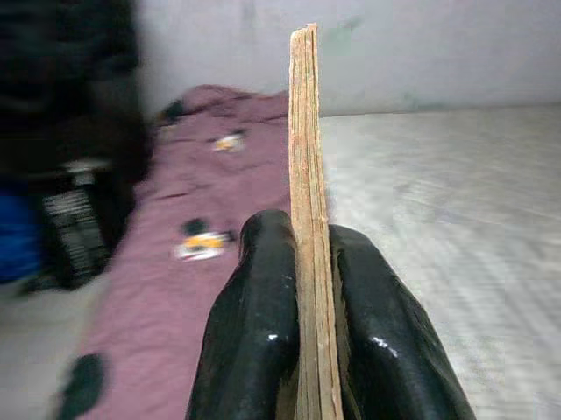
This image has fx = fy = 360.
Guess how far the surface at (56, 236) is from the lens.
The depth is 41.6 inches.
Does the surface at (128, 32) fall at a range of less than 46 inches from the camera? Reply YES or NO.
YES
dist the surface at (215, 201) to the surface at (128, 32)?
Roughly 20.5 inches.
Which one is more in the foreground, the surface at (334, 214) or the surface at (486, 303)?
The nearer one is the surface at (486, 303).
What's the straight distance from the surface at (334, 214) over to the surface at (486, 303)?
Best guess: 13.0 inches.
